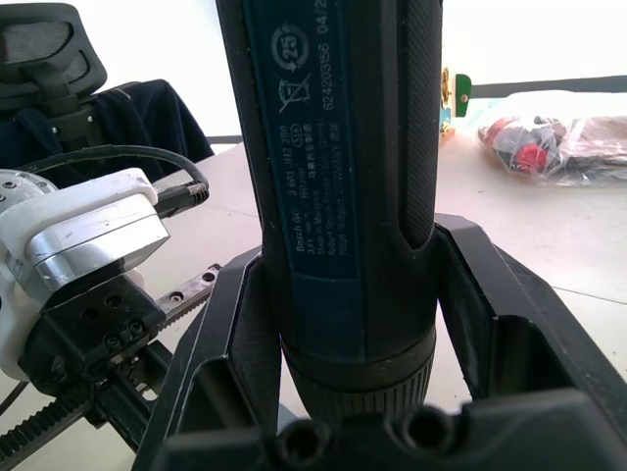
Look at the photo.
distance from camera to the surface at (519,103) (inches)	20.2
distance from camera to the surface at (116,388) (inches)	5.6
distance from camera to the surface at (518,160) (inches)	16.1
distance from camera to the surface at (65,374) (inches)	5.7
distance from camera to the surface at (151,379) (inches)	6.1
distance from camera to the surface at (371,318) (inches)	2.9
